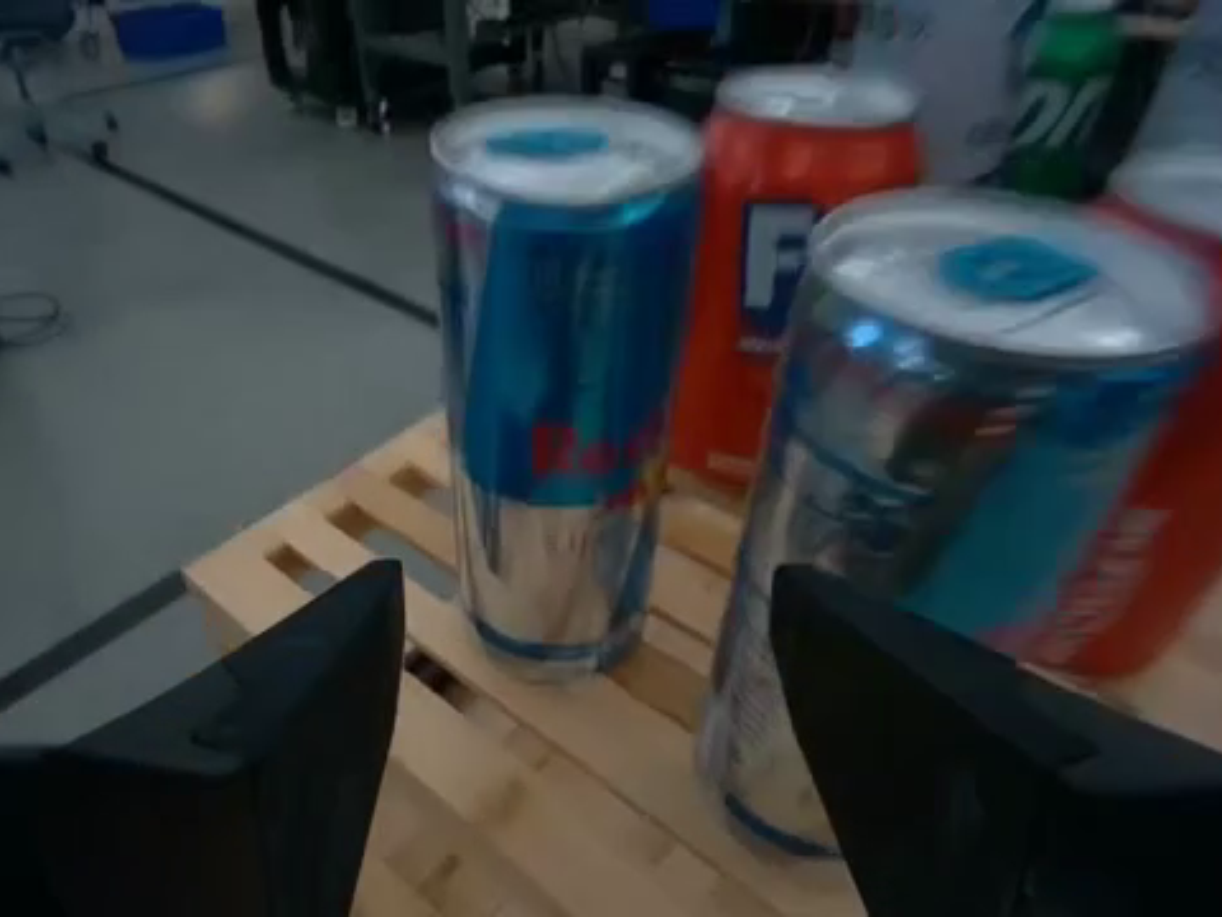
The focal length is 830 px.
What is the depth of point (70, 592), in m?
1.617
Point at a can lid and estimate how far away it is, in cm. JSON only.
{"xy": [568, 151], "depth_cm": 14.8}
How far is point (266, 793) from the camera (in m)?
0.061
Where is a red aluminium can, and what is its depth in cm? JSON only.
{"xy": [813, 141], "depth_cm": 20.5}
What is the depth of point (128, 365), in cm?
228.4
